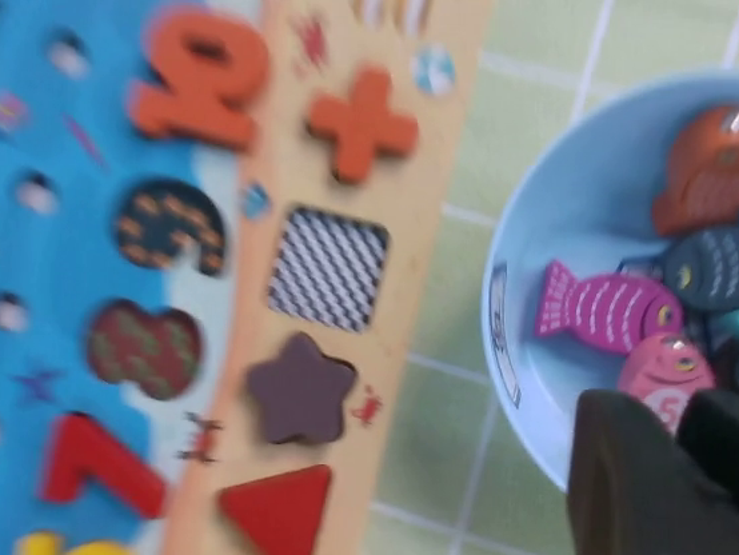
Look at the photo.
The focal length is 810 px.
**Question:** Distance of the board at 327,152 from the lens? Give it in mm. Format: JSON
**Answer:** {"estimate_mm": 277}

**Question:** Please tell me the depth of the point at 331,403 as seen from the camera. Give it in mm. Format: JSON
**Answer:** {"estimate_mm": 263}

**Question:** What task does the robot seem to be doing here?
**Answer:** Picking toy sea creatures from a bowl

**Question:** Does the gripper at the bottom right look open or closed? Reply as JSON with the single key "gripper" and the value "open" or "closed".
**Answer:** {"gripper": "closed"}

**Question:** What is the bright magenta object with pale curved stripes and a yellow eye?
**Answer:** A toy fish

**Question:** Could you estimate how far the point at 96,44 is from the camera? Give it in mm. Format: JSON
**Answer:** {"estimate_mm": 286}

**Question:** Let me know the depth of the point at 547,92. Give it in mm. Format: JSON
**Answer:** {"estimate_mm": 273}

